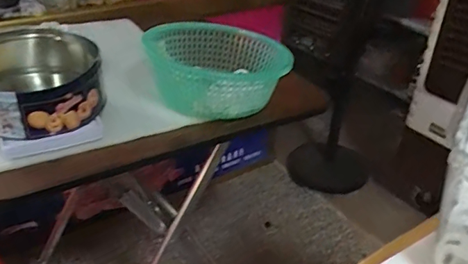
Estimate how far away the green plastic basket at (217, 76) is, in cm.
75.3
